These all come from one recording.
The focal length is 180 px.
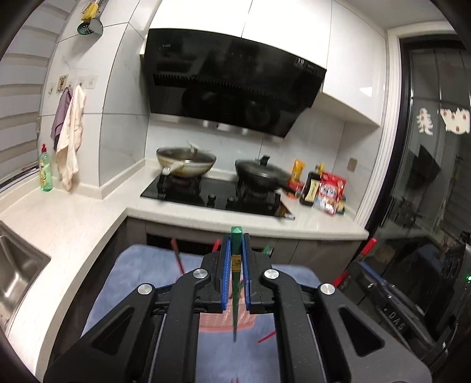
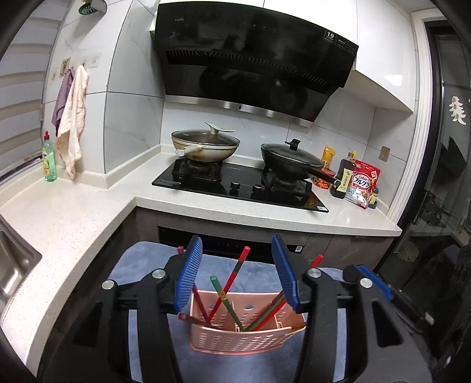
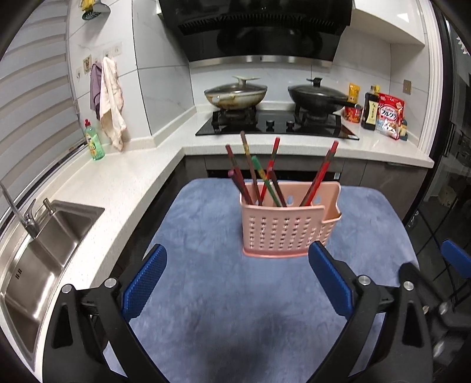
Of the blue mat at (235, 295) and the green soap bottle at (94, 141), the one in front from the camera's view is the blue mat.
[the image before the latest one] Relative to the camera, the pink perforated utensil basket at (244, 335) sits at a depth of 18.1 centimeters.
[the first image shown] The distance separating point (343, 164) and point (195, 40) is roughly 129.6 centimeters.
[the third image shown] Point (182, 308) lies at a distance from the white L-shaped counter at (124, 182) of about 43.8 centimeters.
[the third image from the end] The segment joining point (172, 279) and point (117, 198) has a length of 45.2 centimeters.
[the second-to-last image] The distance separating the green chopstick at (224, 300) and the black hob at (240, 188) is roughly 60.8 centimeters.
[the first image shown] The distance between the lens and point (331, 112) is 111.4 centimeters.
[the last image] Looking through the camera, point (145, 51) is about 51.7 centimeters away.
